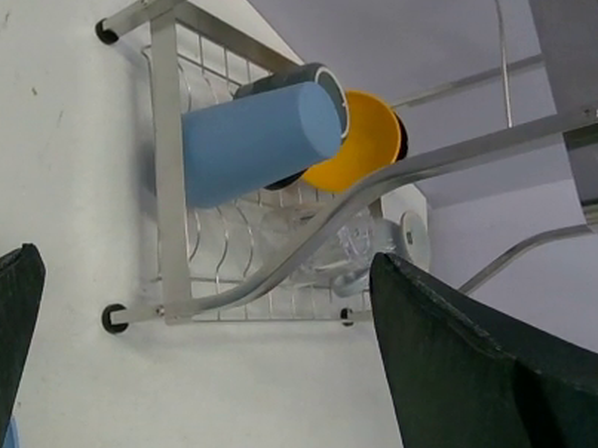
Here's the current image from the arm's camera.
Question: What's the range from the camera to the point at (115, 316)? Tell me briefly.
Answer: 17.6 in from the camera.

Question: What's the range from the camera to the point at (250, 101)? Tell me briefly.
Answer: 17.6 in from the camera.

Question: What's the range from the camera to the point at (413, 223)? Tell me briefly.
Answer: 25.2 in from the camera.

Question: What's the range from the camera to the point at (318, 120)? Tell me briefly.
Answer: 17.1 in from the camera.

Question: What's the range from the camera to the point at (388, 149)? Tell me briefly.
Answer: 25.4 in from the camera.

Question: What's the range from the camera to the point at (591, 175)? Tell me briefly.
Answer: 11.5 in from the camera.

